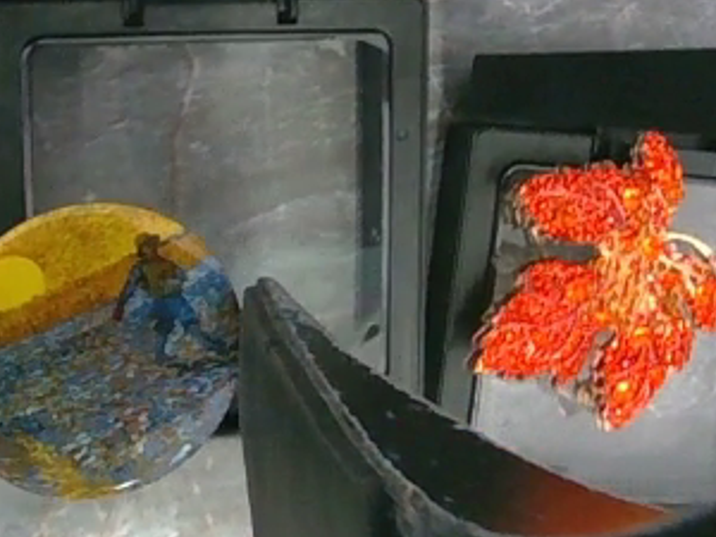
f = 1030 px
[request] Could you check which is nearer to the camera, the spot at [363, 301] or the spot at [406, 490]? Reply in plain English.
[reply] The spot at [406, 490] is closest.
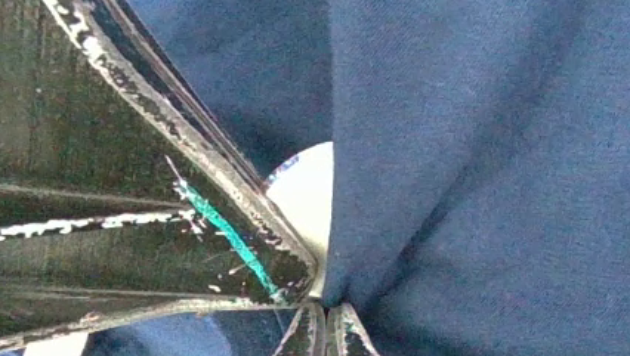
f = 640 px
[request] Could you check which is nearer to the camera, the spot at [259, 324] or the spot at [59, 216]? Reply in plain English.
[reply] The spot at [59, 216] is closest.
